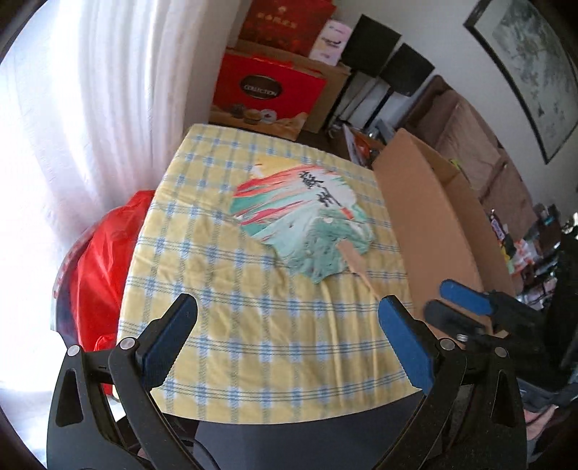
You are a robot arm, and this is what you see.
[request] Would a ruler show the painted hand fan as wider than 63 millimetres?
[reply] yes
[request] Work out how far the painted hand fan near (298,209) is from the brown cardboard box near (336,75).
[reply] 552 millimetres
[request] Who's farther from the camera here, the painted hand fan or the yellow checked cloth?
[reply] the painted hand fan
